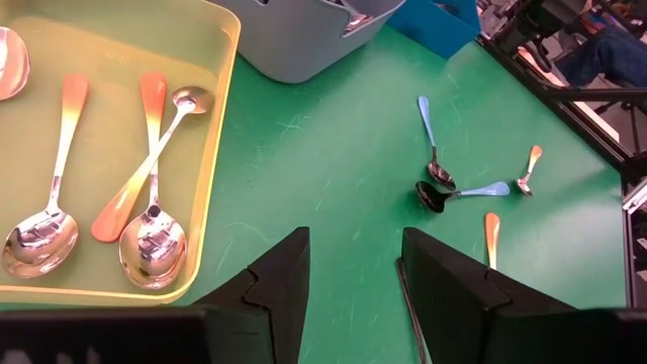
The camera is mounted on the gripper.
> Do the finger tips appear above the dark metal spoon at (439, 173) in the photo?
No.
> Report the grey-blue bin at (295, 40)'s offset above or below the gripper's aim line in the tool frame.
Up 7.8cm.
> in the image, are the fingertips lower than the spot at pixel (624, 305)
No.
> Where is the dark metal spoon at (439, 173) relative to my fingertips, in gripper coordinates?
Right 12.5cm, then down 6.6cm, then forward 28.1cm.
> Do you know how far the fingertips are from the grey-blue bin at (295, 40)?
25.4cm.
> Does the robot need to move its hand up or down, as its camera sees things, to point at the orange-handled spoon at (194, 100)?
Up.
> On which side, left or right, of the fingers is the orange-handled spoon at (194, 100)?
Left.
